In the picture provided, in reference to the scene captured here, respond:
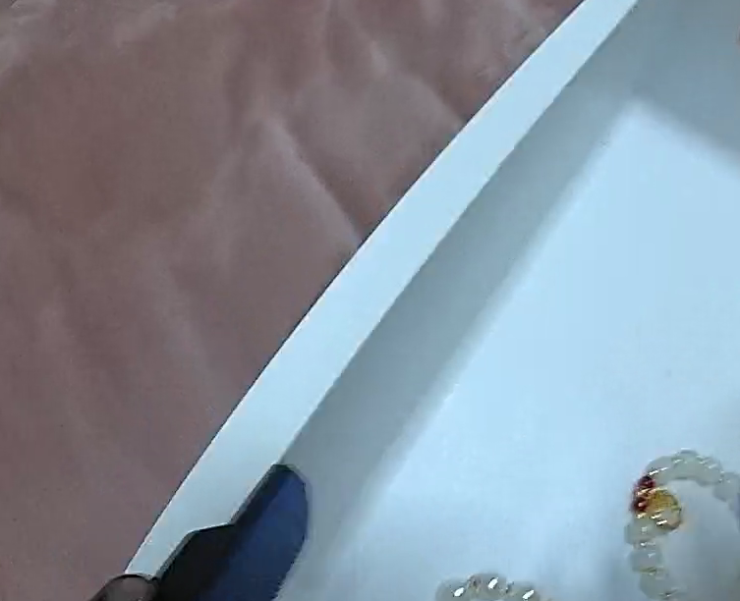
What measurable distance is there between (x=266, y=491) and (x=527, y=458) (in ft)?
0.419

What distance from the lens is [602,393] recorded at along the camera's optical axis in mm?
214

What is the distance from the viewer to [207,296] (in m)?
0.237

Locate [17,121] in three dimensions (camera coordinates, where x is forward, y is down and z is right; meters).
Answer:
(0.296, -0.099, -0.211)

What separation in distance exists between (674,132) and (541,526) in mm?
203

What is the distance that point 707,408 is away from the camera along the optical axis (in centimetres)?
20.6

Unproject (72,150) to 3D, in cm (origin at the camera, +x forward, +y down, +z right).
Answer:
(28.2, -7.5, -15.9)

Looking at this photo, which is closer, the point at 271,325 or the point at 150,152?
the point at 271,325

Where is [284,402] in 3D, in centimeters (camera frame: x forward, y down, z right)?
(12.3, 2.1, -1.8)

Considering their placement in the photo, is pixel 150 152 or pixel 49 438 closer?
pixel 49 438

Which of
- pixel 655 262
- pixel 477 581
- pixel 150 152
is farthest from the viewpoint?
pixel 150 152

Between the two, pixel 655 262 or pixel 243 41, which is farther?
pixel 243 41

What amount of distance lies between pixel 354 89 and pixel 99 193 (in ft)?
0.437

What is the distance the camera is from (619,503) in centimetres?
19.5

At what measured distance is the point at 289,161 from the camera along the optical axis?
0.266 m

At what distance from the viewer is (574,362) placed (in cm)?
22.0

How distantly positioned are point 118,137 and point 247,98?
0.070 m

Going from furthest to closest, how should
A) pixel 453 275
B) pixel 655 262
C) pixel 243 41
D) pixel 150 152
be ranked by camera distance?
pixel 243 41
pixel 150 152
pixel 655 262
pixel 453 275

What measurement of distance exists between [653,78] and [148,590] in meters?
0.287

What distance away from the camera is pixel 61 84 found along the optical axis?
1.009ft

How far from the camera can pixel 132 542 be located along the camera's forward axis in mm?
197

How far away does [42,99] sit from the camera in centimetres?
30.3

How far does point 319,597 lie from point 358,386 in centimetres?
9.7
